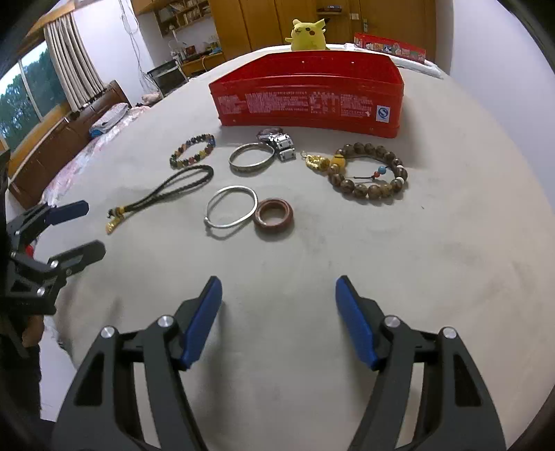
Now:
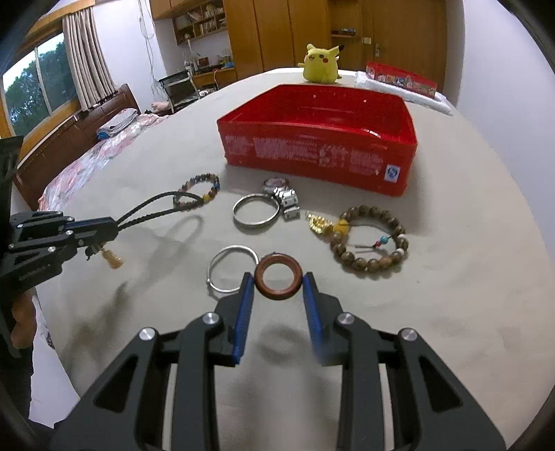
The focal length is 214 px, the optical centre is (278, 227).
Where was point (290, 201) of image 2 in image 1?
[285, 143]
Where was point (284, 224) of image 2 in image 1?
[280, 165]
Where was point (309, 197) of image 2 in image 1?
[304, 142]
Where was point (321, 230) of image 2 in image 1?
[317, 164]
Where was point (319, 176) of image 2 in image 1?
[312, 124]
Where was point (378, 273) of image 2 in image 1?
[380, 200]
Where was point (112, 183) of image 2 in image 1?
[109, 162]
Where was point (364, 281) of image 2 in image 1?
[367, 207]
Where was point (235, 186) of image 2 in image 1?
[230, 141]
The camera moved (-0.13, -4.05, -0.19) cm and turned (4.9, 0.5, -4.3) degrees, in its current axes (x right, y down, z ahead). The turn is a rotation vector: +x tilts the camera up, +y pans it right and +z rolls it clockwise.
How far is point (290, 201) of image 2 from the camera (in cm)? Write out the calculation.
Same point in image 1: (285, 143)
Lens distortion: too large to triangulate
Depth by eye: about 21.3 cm
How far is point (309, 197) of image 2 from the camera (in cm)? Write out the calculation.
Same point in image 1: (304, 142)
Lens distortion: too large to triangulate
Depth by eye: about 23.0 cm
